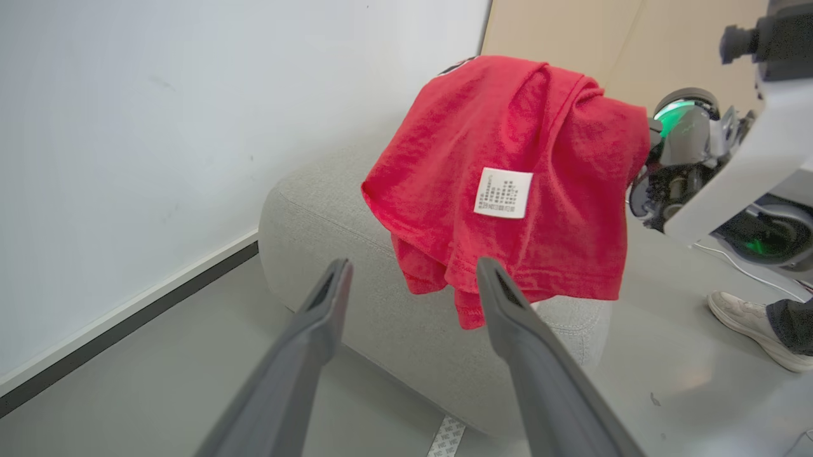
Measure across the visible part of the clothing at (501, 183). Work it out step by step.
Real size ≈ 18.8 cm
Opposite edges: (471, 329), (527, 60)
Size in the image = √((527 − 471)² + (329 − 60)²) = 275 px
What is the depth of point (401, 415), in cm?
56.3
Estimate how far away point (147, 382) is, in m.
0.54
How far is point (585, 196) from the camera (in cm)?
18.8
